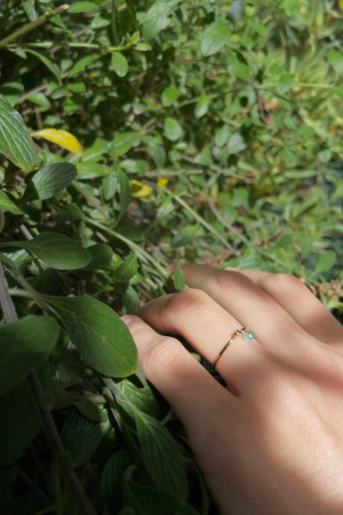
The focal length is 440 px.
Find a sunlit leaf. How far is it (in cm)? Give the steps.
Location: (60, 139)
Opposite edges: (31, 132), (81, 148)
Apparent size = √((81 − 31)² + (148 − 132)²) = 52 px
True size ≈ 2.4 cm
Depth = focal length × true size ÷ apparent size = 440 × 2.4 ÷ 52 = 20.3 cm
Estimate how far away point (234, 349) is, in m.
0.176
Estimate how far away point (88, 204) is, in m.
0.215
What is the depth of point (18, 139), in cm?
14.6
